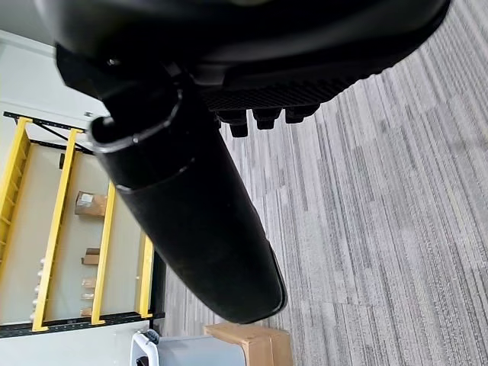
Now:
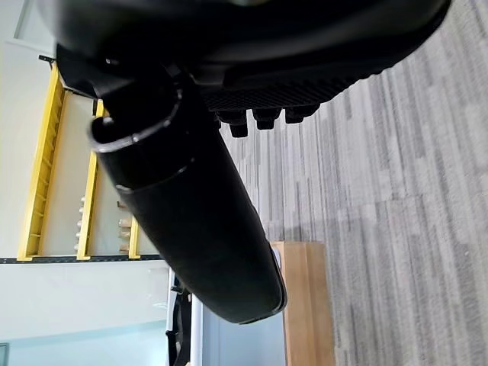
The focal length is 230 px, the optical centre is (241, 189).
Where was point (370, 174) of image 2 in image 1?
[327, 272]
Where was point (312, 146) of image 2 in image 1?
[275, 228]
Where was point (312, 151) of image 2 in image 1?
[276, 232]
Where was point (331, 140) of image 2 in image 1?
[292, 227]
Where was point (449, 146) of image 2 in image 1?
[390, 265]
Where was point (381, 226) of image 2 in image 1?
[340, 329]
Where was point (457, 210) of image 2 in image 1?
[402, 330]
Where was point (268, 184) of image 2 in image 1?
hidden
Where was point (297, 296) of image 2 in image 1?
out of view
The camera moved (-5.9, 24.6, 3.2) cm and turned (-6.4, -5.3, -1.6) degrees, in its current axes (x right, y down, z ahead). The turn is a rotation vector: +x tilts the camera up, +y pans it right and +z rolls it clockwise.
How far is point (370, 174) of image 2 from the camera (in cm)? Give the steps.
Match in image 1: (327, 272)
Lens distortion: small
With the camera's turn undone = (327, 272) rotated by (6.4, 5.3, 1.6) degrees = (347, 249)
Parallax in y = 249 − 174 = 75 px
Pixels from centre = 249 − 189 = 60 px
Depth = (focal length × move down − pixels from centre × move ahead) ÷ parallax = (230 × 24.6 − 60 × 3.2) ÷ 75 = (5658 − 192) ÷ 75 = 5466 ÷ 75 = 72.9 cm
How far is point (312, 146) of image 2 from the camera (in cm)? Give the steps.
Match in image 1: (275, 228)
Lens distortion: small
With the camera's turn undone = (275, 228) rotated by (6.4, 5.3, 1.6) degrees = (296, 204)
Parallax in y = 204 − 146 = 58 px
Pixels from centre = 204 − 189 = 15 px
Depth = (focal length × move down − pixels from centre × move ahead) ÷ parallax = (230 × 24.6 − 15 × 3.2) ÷ 58 = (5658 − 48) ÷ 58 = 5610 ÷ 58 = 96.7 cm
